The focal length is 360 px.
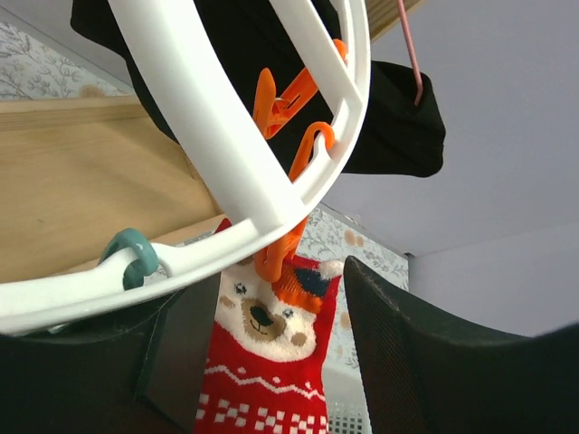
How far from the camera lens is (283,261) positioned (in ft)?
0.547

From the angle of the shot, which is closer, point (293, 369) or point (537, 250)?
point (293, 369)

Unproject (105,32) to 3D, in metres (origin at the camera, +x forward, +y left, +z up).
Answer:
(0.376, 0.190, 0.202)

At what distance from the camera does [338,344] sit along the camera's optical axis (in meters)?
0.747

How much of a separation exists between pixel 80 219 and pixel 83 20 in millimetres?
252

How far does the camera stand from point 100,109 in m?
0.516

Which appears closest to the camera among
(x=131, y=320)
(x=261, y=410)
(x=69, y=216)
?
(x=131, y=320)

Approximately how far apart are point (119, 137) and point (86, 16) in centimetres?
21.9

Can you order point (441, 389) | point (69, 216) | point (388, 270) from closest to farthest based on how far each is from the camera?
point (441, 389) → point (69, 216) → point (388, 270)

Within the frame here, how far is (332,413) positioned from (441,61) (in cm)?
60.7

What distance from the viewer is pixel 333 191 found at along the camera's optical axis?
2.713ft

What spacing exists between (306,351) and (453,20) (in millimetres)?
475

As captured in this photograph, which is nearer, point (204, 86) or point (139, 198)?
point (204, 86)

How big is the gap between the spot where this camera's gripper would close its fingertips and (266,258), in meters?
0.014

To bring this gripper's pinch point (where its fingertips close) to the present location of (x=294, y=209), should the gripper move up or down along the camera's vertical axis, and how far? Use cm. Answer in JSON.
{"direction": "up", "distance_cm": 2.2}

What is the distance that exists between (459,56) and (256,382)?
524 mm

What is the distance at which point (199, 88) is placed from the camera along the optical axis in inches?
4.27

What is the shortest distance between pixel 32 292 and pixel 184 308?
0.037m

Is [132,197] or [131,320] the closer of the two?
[131,320]

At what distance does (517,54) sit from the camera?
48.0 centimetres

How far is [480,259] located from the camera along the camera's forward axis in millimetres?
906

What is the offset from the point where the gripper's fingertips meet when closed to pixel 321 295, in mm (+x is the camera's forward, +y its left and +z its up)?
(25, -21, -19)

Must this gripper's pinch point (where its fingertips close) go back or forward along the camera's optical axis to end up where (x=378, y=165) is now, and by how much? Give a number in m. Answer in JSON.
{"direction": "forward", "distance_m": 0.218}

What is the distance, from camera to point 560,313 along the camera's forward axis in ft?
2.408

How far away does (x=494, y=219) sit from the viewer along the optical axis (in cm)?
82.2

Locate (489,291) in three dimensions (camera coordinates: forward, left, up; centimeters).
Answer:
(85.5, -50.5, -17.3)

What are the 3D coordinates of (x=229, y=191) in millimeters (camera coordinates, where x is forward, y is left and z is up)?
(114, 17, 9)
